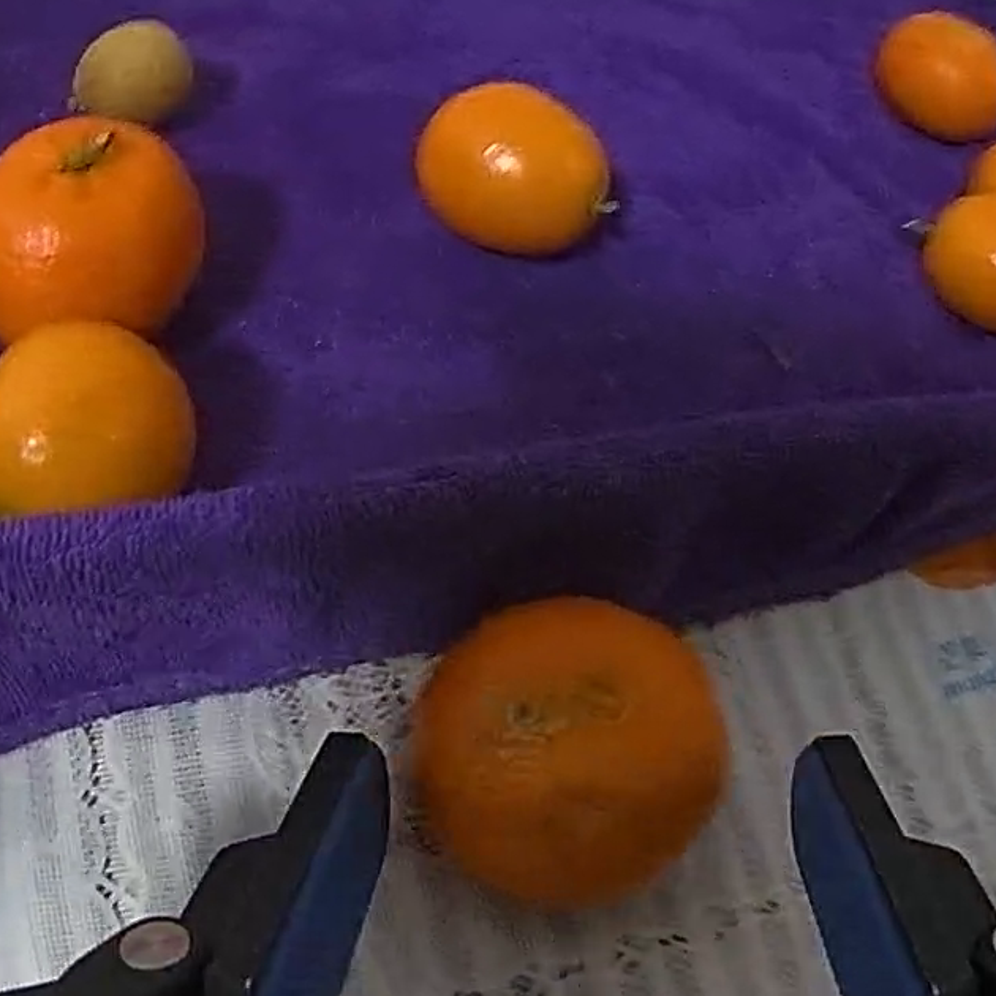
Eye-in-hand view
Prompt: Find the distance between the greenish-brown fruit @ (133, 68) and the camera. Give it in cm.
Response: The greenish-brown fruit @ (133, 68) sits about 16.6 cm away.

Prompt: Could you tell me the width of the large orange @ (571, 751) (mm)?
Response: Maybe 40 mm.

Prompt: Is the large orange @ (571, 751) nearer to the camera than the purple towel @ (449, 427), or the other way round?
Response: the large orange

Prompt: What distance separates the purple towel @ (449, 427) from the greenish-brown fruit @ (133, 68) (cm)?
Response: Looks like 10.2 cm.

